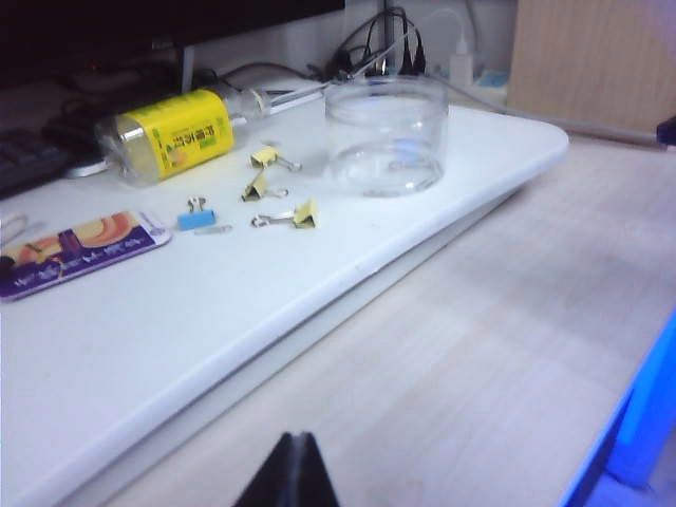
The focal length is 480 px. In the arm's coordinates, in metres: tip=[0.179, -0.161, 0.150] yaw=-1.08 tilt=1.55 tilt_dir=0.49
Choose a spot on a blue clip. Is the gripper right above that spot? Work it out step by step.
Blue clip: pixel (195, 219)
Spot straight below the gripper: below the image
Gap right in the image ≈ -0.114 m
Gap up in the image ≈ 0.263 m
Image right, in the arm's axes = (cos(yaw), sin(yaw)) = (cos(-1.08), sin(-1.08)) = (0.471, -0.882)
Image up, in the arm's axes = (-sin(yaw), cos(yaw)) = (0.882, 0.471)
Move = gap right × image right + gap up × image up = -0.114 × (0.471, -0.882) + 0.263 × (0.882, 0.471) = (0.178, 0.224) m
Target = tip + move = (0.179, -0.161) + (0.178, 0.224) = (0.357, 0.063) m
Distance to move = √(0.178² + 0.224²) = 0.286 m
Lined up (within 0.02 m)? 0.286 ≥ 0.02, so no
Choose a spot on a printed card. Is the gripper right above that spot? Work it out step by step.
Printed card: pixel (78, 249)
Spot straight below the gripper: below the image
Gap right in the image ≈ -0.190 m
Gap up in the image ≈ 0.231 m
Image right, in the arm's axes = (cos(yaw), sin(yaw)) = (cos(-1.08), sin(-1.08)) = (0.471, -0.882)
Image up, in the arm's axes = (-sin(yaw), cos(yaw)) = (0.882, 0.471)
Move = gap right × image right + gap up × image up = -0.190 × (0.471, -0.882) + 0.231 × (0.882, 0.471) = (0.114, 0.276) m
Target = tip + move = (0.179, -0.161) + (0.114, 0.276) = (0.293, 0.115) m
Distance to move = √(0.114² + 0.276²) = 0.299 m
Lined up (within 0.02 m)? 0.299 ≥ 0.02, so no
